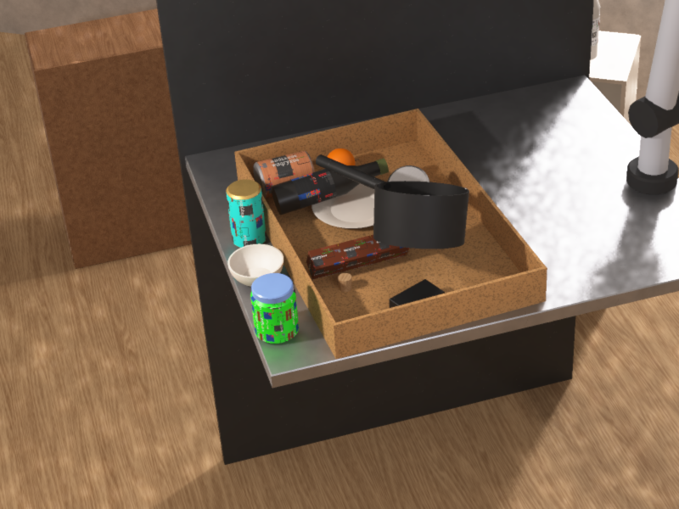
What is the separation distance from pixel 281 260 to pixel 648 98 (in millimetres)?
762

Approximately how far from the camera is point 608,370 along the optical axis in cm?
374.1

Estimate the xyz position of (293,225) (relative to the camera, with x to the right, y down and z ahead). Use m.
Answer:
(-0.090, -0.057, 2.765)

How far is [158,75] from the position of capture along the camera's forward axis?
3943mm

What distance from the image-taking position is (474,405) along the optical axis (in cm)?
366.0

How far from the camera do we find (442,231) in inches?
97.63

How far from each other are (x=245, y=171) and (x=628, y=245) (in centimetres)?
75.6

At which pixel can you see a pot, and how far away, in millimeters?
[412,210], 2466 millimeters

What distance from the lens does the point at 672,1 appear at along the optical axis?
253.7 cm

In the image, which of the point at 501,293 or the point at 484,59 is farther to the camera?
the point at 484,59

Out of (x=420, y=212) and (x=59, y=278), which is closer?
(x=420, y=212)

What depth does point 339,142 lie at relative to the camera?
2925mm

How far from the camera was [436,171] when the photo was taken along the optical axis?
2888 millimetres

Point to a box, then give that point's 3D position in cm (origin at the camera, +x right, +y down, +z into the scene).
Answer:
[350,256], at (2.1, 0.4, 260.1)

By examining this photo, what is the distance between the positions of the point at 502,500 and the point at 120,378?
3.616 ft

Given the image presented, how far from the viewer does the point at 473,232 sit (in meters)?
2.712

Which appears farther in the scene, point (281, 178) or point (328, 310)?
point (281, 178)

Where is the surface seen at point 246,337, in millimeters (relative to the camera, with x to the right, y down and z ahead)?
(-218, 194, 3324)

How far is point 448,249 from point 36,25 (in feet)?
10.491
